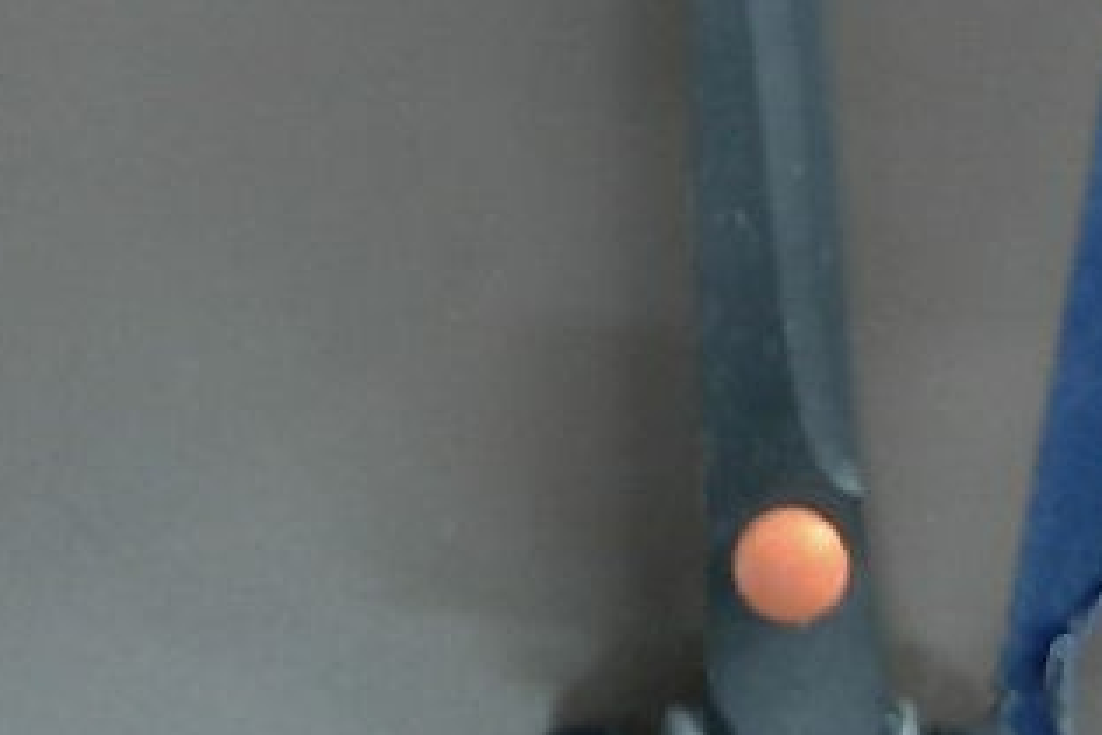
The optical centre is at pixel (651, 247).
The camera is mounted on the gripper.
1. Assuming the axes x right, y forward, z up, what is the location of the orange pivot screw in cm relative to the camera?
1.2, 14.2, -2.7
